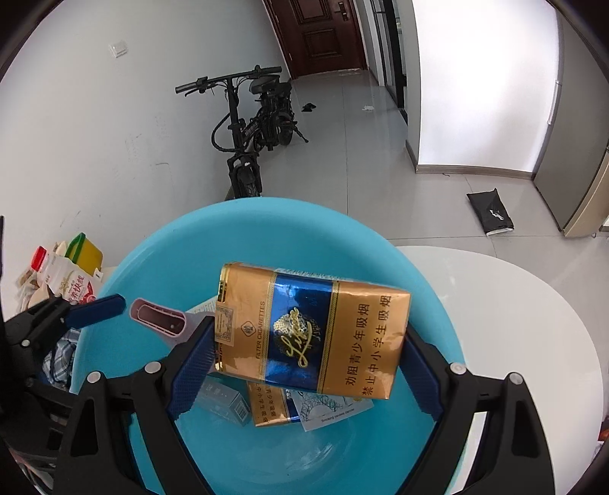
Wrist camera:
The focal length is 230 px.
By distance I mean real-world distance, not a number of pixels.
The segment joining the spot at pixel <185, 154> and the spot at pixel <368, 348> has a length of 52.7 inches.
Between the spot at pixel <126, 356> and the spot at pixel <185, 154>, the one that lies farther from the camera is the spot at pixel <185, 154>.
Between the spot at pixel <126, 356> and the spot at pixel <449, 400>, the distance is 10.7 inches.
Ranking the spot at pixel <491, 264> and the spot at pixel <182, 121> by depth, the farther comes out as the spot at pixel <182, 121>.
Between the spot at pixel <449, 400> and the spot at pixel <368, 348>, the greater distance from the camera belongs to the spot at pixel <368, 348>.
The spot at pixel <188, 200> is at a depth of 45.0 inches.
